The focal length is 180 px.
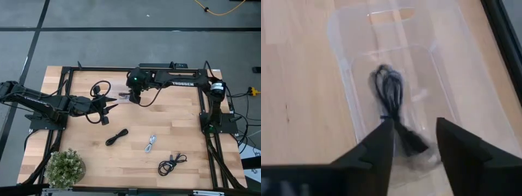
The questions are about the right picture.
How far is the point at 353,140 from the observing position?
0.211 meters

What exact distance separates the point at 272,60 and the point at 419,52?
0.191m

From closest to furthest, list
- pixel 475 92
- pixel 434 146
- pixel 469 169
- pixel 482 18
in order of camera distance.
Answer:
pixel 469 169, pixel 434 146, pixel 475 92, pixel 482 18

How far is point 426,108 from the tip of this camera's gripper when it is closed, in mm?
124

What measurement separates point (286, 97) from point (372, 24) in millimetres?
149

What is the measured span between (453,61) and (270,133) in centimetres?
25.0

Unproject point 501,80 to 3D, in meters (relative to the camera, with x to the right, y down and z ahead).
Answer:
(0.162, -0.026, 0.250)

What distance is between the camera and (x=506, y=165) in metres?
0.055

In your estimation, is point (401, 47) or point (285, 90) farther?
point (401, 47)

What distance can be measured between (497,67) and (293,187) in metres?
0.290

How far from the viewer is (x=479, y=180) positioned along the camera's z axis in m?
0.061

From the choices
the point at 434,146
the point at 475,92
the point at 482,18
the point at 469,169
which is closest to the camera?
the point at 469,169

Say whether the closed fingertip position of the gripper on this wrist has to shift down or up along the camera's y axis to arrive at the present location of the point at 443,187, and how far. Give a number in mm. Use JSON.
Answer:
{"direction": "down", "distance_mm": 89}

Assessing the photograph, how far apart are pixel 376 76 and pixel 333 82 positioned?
5.5 centimetres

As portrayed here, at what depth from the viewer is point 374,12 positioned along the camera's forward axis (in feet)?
0.856

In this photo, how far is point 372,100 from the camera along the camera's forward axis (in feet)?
0.738

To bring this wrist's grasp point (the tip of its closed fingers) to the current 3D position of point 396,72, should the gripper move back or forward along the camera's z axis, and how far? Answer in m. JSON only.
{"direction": "forward", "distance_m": 0.126}

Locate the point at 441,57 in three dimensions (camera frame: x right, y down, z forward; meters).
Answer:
(0.072, -0.059, 0.251)

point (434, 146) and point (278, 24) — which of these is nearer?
point (434, 146)

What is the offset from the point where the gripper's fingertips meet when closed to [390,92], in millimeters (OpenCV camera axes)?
(-17, -25, 102)

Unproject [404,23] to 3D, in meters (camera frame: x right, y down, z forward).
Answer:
(0.020, -0.111, 0.261)

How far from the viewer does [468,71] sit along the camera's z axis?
0.816 ft

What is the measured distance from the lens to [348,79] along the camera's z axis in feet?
0.758

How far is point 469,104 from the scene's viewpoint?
0.235 metres

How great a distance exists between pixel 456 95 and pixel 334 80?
0.164 metres

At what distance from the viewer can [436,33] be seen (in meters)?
0.261
